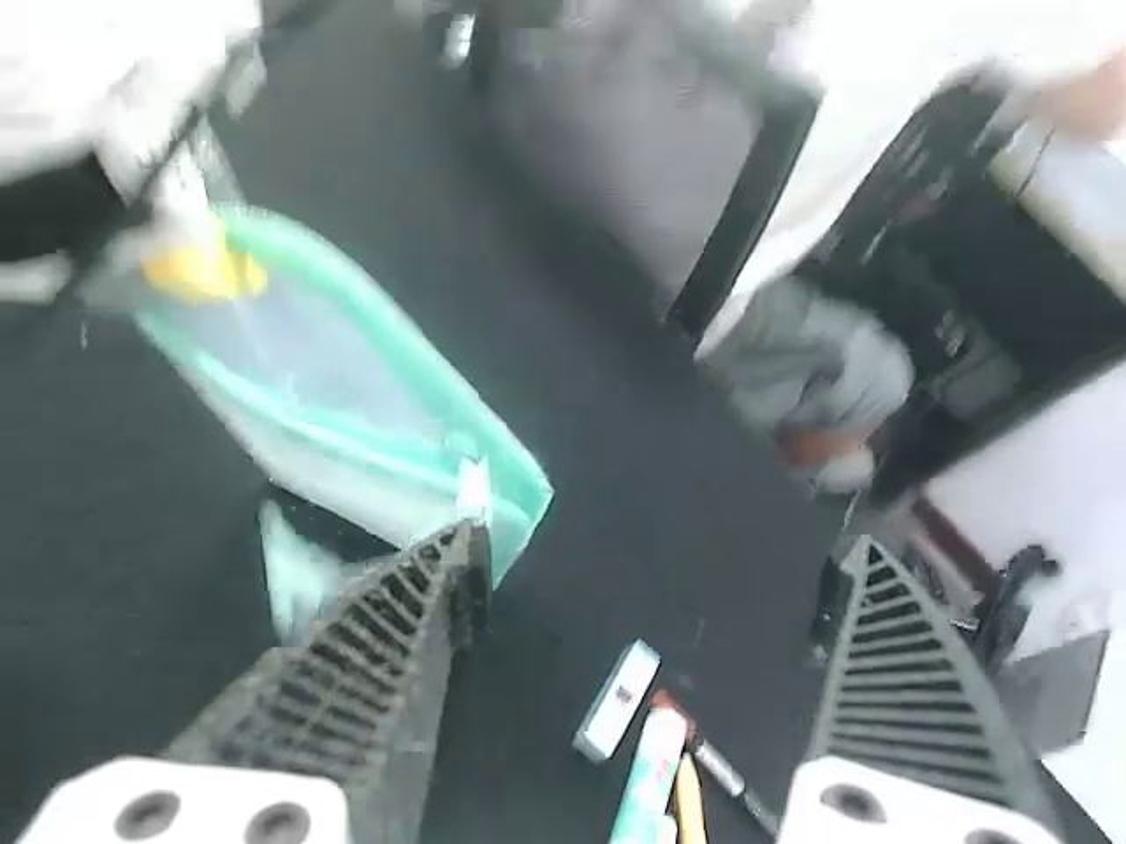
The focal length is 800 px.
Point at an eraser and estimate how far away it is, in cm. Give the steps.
Position in the image: (620, 693)
Endpoints: (586, 757), (651, 647)
Size in pixels = sqrt((651 - 586)**2 + (757 - 647)**2) = 128 px
Actual size ~ 6.6 cm
Distance = focal length * actual size / size in pixels = 800 * 6.6 / 128 = 41.2 cm
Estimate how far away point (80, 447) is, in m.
0.351
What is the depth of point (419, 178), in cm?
55.2
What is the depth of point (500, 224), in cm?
56.4
